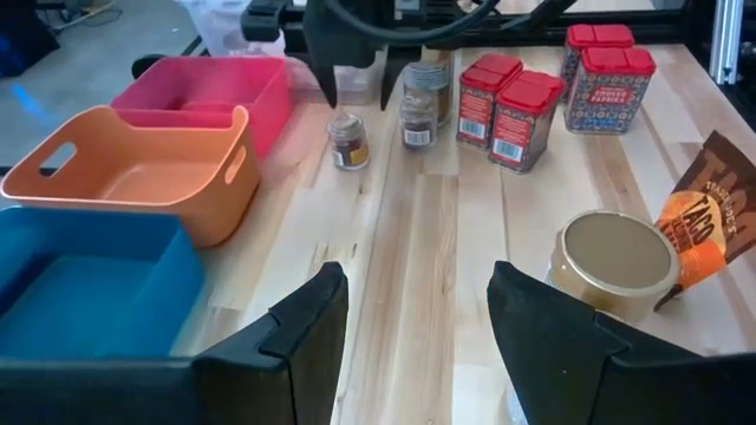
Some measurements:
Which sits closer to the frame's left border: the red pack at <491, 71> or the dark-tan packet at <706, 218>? The red pack
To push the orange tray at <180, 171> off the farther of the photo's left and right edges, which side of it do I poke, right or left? Left
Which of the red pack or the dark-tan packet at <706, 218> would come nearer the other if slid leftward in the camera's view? The dark-tan packet
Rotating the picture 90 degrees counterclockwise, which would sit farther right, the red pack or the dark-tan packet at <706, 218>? The dark-tan packet
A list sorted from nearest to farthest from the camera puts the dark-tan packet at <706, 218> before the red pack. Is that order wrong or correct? Correct
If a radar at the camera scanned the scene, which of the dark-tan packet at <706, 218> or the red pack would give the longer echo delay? The red pack
